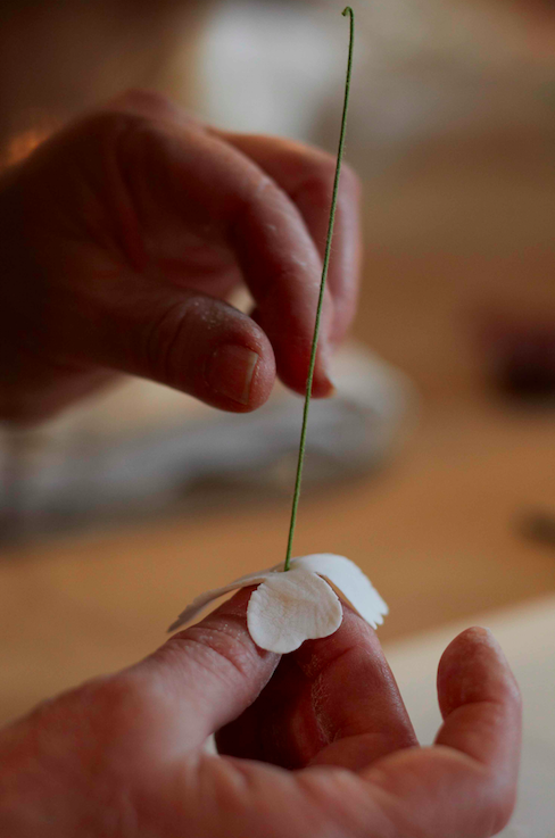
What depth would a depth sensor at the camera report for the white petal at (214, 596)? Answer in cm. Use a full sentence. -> The camera's distance to the white petal at (214, 596) comes out to 28.7cm.
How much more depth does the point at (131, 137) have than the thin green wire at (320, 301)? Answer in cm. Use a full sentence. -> How much farther the point at (131, 137) is than the thin green wire at (320, 301) from the camera: 7.3cm.
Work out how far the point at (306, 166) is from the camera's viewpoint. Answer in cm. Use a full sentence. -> From where the picture was taken, the point at (306, 166) is about 36.3cm away.
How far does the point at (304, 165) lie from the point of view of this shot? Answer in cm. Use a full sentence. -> From the lens, the point at (304, 165) is about 36.3cm away.
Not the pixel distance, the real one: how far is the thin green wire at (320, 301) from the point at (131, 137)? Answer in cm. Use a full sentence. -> Measured point to point, the thin green wire at (320, 301) and the point at (131, 137) are 10.4cm apart.
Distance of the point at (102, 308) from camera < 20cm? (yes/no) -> no
